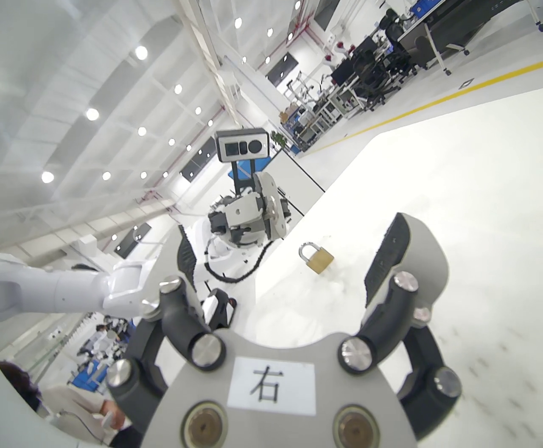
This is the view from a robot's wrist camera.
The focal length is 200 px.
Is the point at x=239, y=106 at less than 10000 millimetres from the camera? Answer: Yes
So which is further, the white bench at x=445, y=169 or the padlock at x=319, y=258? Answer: The padlock
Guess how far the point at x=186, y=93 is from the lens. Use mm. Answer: 4861 millimetres
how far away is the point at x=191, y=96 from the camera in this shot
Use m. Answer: 5.123 metres
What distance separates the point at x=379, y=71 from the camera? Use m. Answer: 4.221 metres
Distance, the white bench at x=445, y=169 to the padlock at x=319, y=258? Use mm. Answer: 242 millimetres
